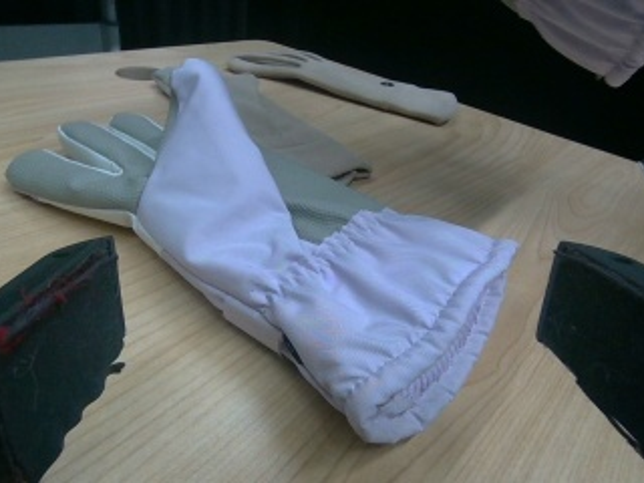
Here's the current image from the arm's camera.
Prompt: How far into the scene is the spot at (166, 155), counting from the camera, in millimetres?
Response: 191 millimetres.

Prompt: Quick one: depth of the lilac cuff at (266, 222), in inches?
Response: 7.2 inches.

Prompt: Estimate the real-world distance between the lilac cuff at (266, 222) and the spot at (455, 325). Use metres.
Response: 0.085 metres.

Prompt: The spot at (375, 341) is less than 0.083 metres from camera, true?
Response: No.

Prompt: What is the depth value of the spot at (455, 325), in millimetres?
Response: 140 millimetres.

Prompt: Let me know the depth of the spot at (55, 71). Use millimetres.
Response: 394 millimetres.

